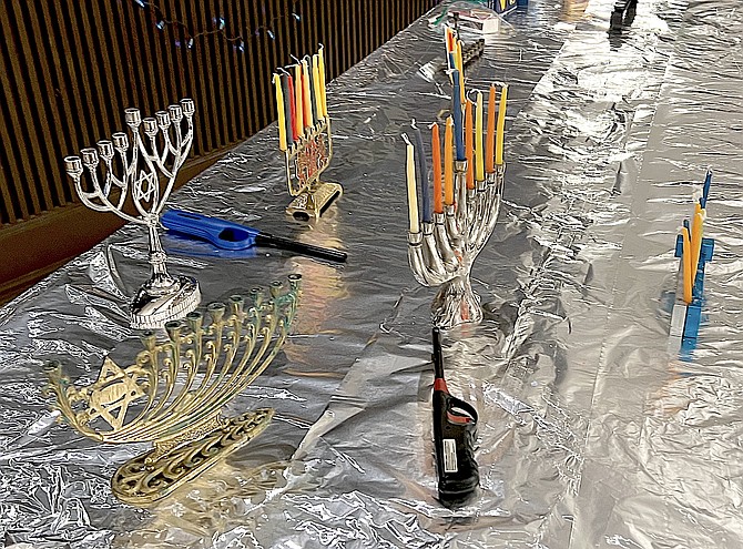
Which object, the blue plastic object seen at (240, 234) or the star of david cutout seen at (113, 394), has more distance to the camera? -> It's the blue plastic object.
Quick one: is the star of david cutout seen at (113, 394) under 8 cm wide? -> yep
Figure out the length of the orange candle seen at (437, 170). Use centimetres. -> It's 8.8 cm long.
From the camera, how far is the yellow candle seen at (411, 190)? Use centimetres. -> It's roughly 119.2 cm from the lens.
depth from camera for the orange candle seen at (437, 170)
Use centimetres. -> The orange candle seen at (437, 170) sits about 121.6 cm away.
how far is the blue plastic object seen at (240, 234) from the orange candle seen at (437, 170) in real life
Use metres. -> That's roughly 0.367 m.
